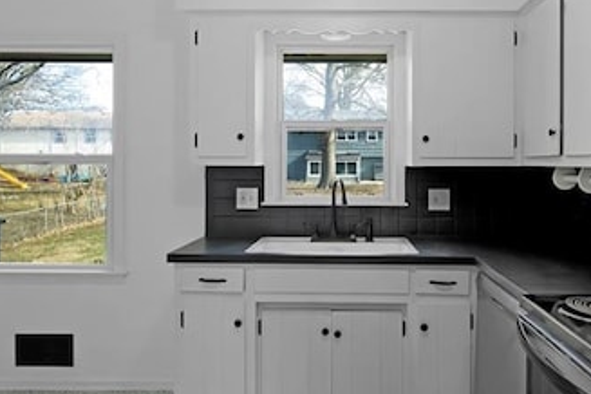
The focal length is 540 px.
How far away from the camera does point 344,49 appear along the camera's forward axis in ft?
10.2

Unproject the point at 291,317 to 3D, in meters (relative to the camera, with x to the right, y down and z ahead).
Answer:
(-0.01, 0.56, 2.63)

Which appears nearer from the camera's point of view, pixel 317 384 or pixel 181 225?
pixel 317 384

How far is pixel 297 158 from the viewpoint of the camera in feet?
10.6

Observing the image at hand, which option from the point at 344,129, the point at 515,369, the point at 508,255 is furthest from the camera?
the point at 344,129

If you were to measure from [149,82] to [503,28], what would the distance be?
207 cm

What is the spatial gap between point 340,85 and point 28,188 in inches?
79.9

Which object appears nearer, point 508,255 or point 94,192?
point 508,255

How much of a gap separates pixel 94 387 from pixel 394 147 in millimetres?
2275

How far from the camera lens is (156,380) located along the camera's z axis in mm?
3412

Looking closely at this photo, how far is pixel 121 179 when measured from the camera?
3.37m

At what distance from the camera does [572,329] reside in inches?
56.1

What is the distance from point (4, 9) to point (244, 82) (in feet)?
5.45

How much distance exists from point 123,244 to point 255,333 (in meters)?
1.19

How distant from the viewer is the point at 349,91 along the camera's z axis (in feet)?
10.5

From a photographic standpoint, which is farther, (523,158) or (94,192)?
(94,192)

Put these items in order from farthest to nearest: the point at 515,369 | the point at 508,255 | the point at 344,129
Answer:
the point at 344,129, the point at 508,255, the point at 515,369

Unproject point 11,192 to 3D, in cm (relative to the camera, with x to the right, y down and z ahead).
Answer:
(-173, -4, 353)

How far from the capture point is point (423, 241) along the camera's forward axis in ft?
9.78

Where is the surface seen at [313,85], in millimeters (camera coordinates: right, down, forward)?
(117, -671, 3201)

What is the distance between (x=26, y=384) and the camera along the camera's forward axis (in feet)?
11.3

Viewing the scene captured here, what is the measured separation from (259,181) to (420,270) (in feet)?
3.75

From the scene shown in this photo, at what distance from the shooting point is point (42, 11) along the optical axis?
3.36 meters
